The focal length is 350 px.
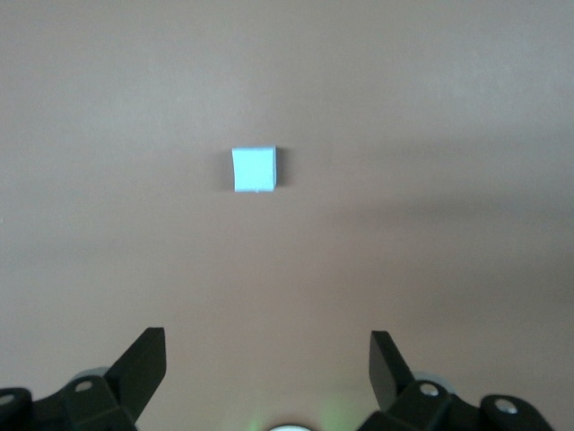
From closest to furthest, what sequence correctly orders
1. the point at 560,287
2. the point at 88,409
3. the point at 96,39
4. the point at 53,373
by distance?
the point at 88,409, the point at 96,39, the point at 560,287, the point at 53,373

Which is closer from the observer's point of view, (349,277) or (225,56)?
(225,56)

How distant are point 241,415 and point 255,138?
0.533 meters

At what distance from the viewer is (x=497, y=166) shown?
1.781 ft

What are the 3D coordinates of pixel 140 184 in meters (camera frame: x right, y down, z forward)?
(-0.246, -0.057, 0.570)

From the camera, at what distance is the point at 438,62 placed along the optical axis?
0.507 metres

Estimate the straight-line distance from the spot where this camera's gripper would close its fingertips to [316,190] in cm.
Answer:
41.7

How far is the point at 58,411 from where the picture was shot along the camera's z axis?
9.9 cm

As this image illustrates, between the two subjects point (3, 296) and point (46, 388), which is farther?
point (46, 388)

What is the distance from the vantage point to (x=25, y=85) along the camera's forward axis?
1.754 feet

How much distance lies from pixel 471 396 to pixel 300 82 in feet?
2.123

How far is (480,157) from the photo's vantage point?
1.774 feet

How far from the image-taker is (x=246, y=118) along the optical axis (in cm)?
53.7

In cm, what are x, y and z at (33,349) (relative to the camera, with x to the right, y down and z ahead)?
(-49.0, 24.9, 65.9)

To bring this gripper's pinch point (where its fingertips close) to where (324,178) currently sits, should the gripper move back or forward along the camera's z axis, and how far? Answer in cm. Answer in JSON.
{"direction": "forward", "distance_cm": 39.3}

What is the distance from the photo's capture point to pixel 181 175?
0.563 meters

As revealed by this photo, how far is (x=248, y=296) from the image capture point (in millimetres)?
616

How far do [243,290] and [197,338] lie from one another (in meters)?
0.132

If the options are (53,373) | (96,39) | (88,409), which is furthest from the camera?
(53,373)

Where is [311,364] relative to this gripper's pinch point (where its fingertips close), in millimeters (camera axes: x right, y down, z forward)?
(51, 208, 483)

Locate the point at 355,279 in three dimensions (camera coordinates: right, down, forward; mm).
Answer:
(114, 104, 600)

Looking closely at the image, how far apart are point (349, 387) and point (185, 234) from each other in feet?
1.372

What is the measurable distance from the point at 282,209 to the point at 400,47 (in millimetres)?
301

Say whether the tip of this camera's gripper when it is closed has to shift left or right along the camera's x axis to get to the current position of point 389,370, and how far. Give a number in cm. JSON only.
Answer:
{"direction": "right", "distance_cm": 4.5}

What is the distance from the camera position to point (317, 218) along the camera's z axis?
575 mm

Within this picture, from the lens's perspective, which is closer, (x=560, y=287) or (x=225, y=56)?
(x=225, y=56)

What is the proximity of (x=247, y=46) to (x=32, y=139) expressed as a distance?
378 millimetres
